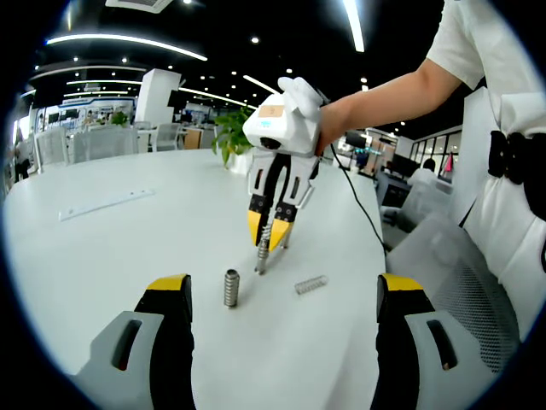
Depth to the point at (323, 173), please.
Maybe 121.8cm.
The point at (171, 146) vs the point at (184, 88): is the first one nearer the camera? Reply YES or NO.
YES
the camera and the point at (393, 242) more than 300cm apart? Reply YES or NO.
NO
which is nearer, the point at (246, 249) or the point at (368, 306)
Should be the point at (368, 306).
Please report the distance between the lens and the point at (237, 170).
The depth is 73.9cm.
